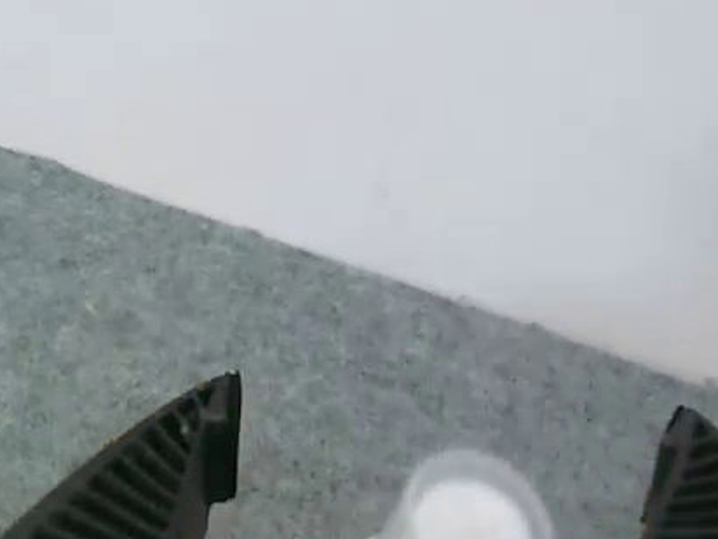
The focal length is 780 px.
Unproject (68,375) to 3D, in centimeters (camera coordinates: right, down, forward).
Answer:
(-13.9, 5.1, 37.5)

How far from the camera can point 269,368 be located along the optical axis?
1.297 feet

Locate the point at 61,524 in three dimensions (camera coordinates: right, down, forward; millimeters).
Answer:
(-34, 29, 91)

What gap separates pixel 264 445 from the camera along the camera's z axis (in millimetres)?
367

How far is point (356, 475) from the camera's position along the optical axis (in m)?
0.368

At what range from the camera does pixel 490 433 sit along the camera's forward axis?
393 millimetres

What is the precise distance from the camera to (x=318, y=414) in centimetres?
38.3

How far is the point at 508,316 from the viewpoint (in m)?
0.451

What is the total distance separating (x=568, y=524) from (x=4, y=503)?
0.248 meters

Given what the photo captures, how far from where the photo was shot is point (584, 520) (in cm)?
37.3

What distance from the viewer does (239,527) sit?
0.343 metres

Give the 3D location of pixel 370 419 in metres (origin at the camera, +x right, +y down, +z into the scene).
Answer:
(0.005, 0.073, 0.386)

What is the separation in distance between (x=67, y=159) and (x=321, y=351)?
0.206 metres

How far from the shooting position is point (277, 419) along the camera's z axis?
378mm
